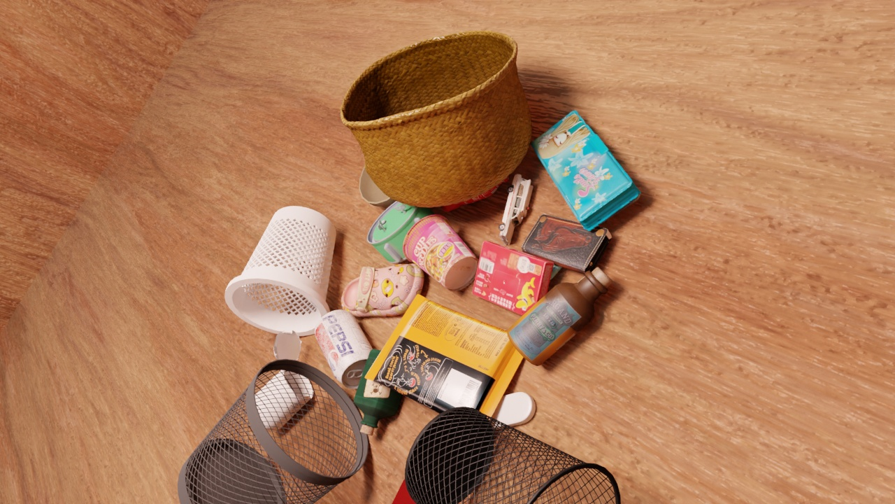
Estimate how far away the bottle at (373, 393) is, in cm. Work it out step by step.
Endpoints: (376, 349), (368, 435)
Real span: about 13.9 cm
Span in pixels = sqrt((376 - 368)^2 + (435 - 349)^2) = 86 px
Focal length: about 640 px
Distance = focal length * real span / span in pixels = 640 * 13.9 / 86 = 103.4 cm
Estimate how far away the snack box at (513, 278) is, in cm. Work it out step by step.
Endpoints: (476, 269), (547, 292)
Real span: about 11.3 cm
Span in pixels = sqrt((547 - 476)^2 + (292 - 269)^2) = 75 px
Distance = focal length * real span / span in pixels = 640 * 11.3 / 75 = 96.4 cm
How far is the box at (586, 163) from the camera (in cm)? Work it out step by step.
Endpoints: (551, 126), (613, 214)
Real span: about 16.4 cm
Span in pixels = sqrt((613 - 551)^2 + (214 - 126)^2) = 108 px
Distance = focal length * real span / span in pixels = 640 * 16.4 / 108 = 97.2 cm
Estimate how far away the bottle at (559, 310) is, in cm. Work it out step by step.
Endpoints: (519, 352), (605, 274)
Real span: about 16.0 cm
Span in pixels = sqrt((605 - 519)^2 + (352 - 274)^2) = 116 px
Distance = focal length * real span / span in pixels = 640 * 16.0 / 116 = 88.3 cm
